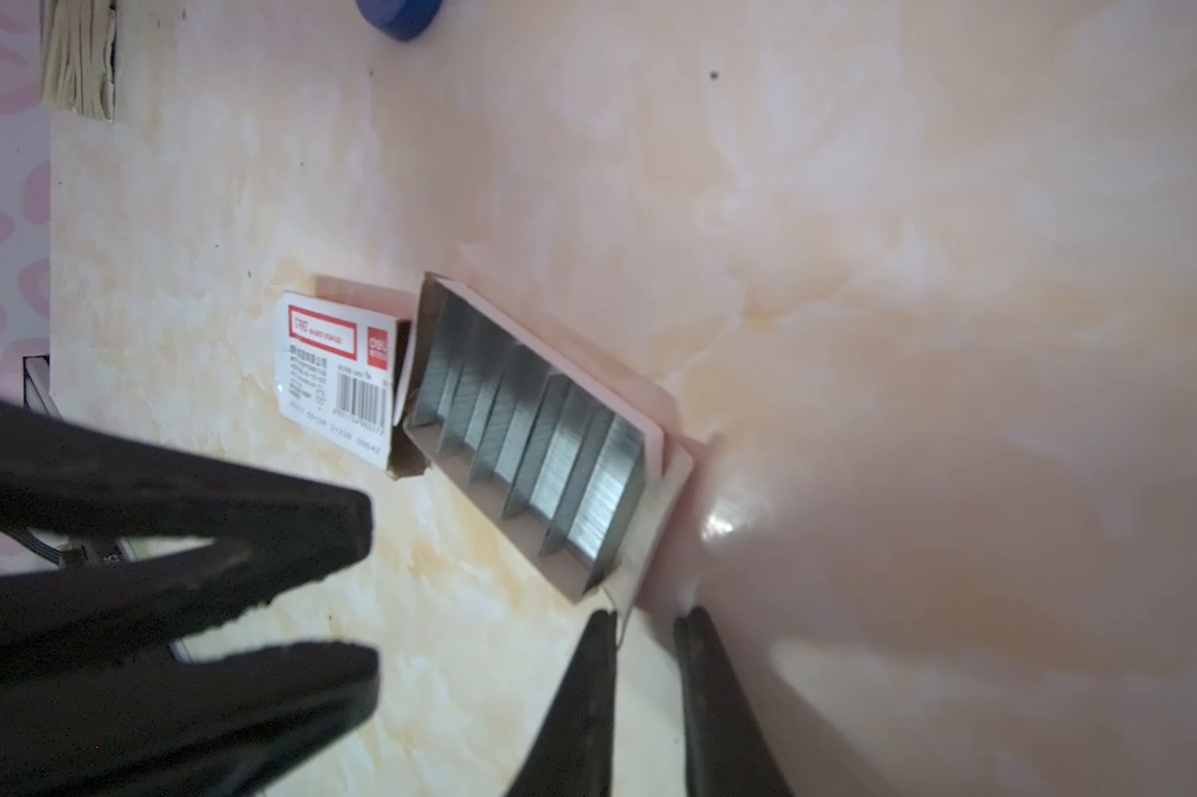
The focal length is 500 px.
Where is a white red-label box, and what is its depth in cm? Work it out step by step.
Position in the image: (334, 370)
Opposite edges: (321, 436), (349, 305)
Apparent size = sqrt((349 - 321)**2 + (436 - 305)**2) = 134 px
Actual size ~ 4.1 cm
Depth = focal length * actual size / apparent size = 500 * 4.1 / 134 = 15.3 cm
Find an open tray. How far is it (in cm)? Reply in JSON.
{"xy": [660, 439], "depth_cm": 9.9}
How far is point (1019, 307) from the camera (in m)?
0.068
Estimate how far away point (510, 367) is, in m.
0.117
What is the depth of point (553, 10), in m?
0.109
